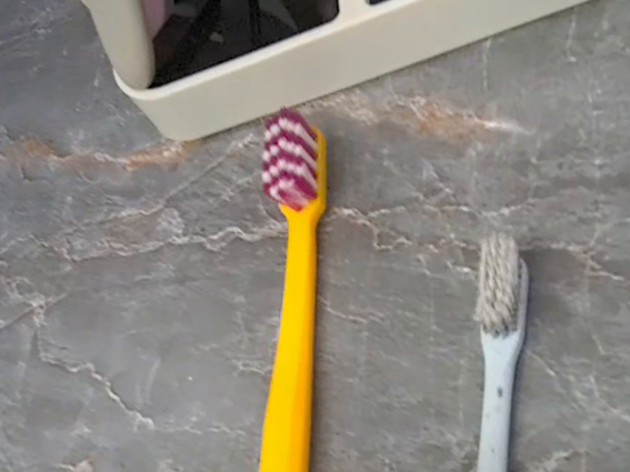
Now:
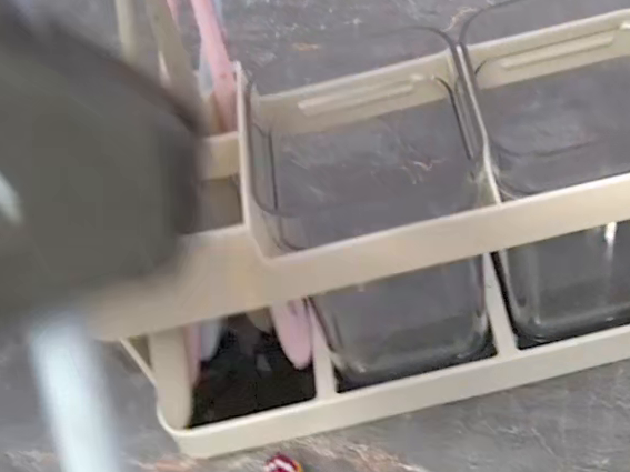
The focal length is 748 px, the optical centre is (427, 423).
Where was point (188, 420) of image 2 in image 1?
[152, 74]
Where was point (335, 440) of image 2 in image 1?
[376, 94]
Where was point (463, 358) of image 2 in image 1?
out of view
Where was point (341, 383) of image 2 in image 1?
out of view
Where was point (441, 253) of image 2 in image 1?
out of view
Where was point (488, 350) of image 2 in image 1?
out of view
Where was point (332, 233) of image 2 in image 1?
out of view
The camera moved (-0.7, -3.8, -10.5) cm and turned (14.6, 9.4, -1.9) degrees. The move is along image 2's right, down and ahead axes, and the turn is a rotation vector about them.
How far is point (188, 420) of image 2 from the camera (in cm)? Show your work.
Same point in image 1: (152, 74)
Lens distortion: small, but non-square pixels can throw off triangulation
Depth ≈ 31.1 cm
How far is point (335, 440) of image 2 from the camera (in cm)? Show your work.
Same point in image 1: (376, 94)
Lens distortion: small, but non-square pixels can throw off triangulation
Depth ≈ 32.4 cm
